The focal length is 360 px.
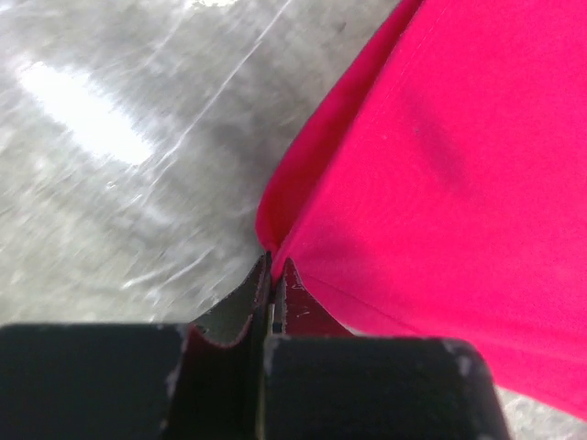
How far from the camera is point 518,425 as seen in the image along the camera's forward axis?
264mm

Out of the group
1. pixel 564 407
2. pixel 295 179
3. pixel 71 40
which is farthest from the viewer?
pixel 564 407

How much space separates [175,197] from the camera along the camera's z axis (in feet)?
0.454

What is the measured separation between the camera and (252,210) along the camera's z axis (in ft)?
0.481

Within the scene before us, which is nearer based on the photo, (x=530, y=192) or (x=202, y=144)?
(x=202, y=144)

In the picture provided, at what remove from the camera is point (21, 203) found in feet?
0.420

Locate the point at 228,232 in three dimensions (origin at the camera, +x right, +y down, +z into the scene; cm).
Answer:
(-2.6, 0.4, 14.9)

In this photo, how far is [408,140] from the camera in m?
0.142

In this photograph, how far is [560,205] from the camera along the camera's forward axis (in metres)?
0.170

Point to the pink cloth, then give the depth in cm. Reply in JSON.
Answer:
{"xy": [440, 165], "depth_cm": 14.9}

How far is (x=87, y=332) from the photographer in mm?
33

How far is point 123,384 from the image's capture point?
0.030 m

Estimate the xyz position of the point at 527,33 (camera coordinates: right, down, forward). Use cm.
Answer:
(8.8, -7.1, 13.2)

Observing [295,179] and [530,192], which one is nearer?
[295,179]

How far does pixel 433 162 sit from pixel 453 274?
6.1 cm

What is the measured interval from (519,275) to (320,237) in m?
0.112

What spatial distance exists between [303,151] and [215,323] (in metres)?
0.079

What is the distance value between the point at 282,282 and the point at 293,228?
0.041 m
